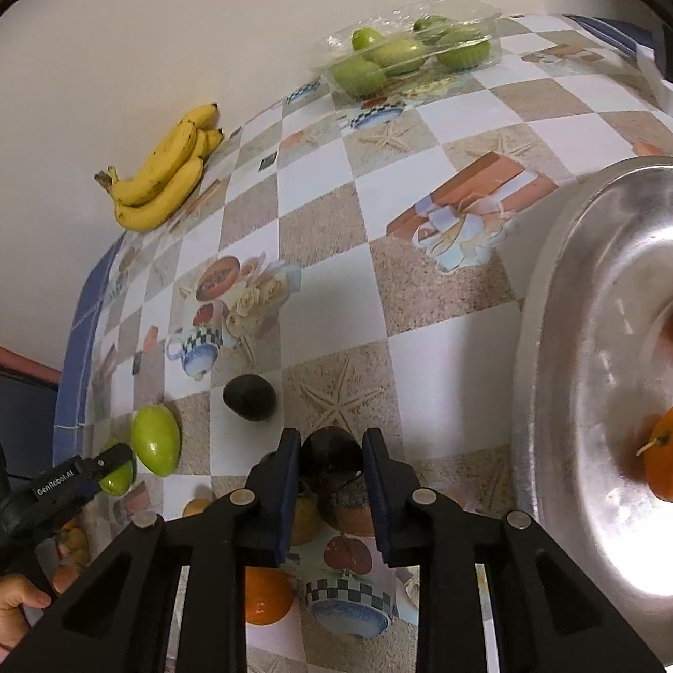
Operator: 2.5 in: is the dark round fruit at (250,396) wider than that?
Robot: nope
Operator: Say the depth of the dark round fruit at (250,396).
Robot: 7 in
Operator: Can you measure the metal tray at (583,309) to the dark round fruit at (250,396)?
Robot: 7 in
